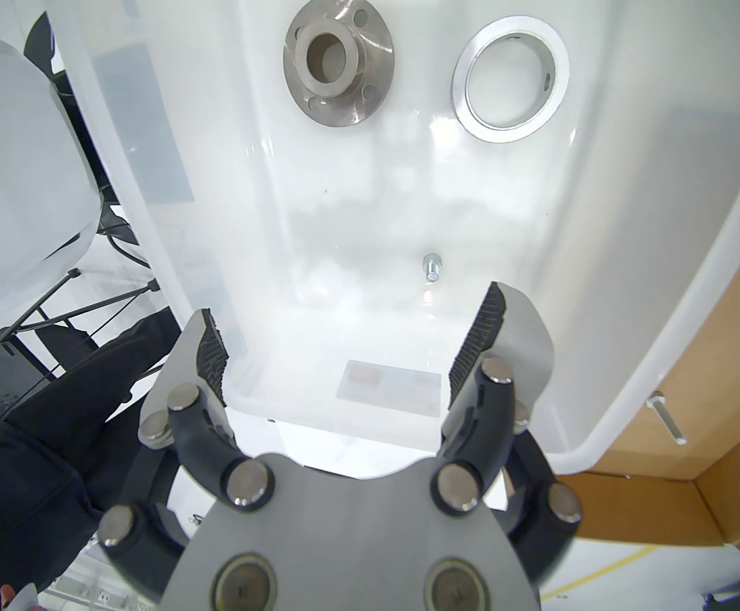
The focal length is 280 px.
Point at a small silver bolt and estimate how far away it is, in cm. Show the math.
Location: (430, 268)
Edges: (432, 253), (432, 283)
Apparent span = 283 − 253 = 30 px
Physical span ≈ 2.0 cm
Depth = focal length × physical span ÷ apparent span = 280 × 2.0 ÷ 30 = 18.7 cm
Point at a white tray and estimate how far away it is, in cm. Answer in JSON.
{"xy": [630, 184], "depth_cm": 13.4}
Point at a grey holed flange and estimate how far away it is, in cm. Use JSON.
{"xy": [338, 64], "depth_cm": 12.6}
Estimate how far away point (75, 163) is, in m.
0.226
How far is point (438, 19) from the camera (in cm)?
11.7
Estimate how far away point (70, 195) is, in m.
0.223
